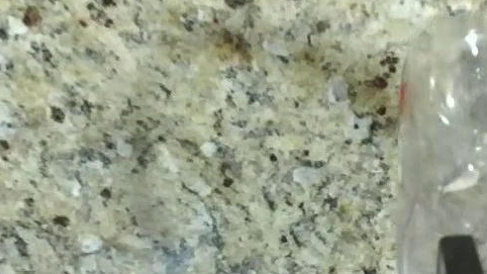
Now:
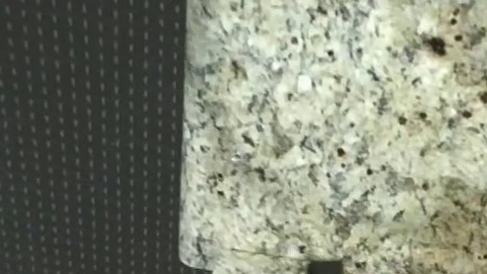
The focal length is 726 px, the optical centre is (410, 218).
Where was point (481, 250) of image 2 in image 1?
out of view
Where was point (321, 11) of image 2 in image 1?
out of view
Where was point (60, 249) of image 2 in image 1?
hidden
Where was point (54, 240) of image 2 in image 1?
hidden
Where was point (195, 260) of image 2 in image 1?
out of view
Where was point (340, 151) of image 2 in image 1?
out of view
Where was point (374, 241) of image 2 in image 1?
out of view
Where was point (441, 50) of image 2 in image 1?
out of view
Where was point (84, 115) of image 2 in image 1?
out of view
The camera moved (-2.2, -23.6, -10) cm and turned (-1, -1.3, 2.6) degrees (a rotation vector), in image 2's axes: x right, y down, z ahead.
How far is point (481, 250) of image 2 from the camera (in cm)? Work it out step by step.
Match in image 1: out of view, so can't triangulate
Estimated depth ~ 46.9 cm
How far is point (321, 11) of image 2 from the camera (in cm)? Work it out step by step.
Match in image 1: out of view, so can't triangulate
Estimated depth ~ 38.4 cm
